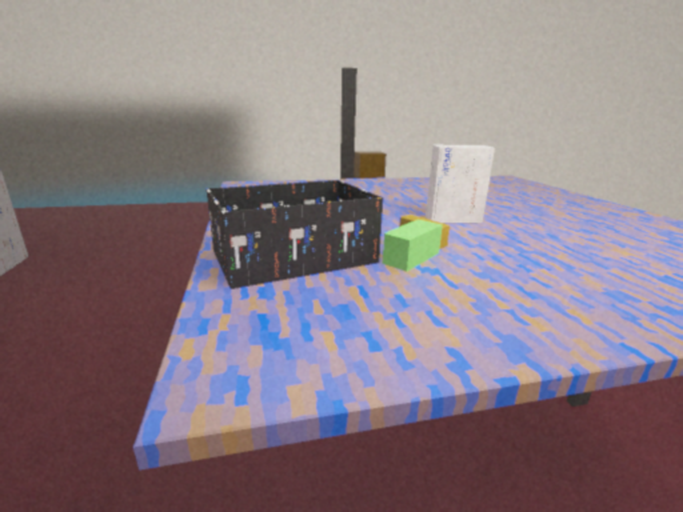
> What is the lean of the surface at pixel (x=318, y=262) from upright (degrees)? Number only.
0
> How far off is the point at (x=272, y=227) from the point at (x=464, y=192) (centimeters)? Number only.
52.5
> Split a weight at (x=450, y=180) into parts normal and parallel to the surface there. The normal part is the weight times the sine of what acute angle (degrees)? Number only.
0
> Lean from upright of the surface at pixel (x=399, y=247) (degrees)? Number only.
0
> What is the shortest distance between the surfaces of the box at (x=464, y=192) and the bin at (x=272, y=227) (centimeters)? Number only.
24.7
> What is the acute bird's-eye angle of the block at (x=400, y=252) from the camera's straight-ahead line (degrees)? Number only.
40
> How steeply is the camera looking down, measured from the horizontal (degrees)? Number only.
22
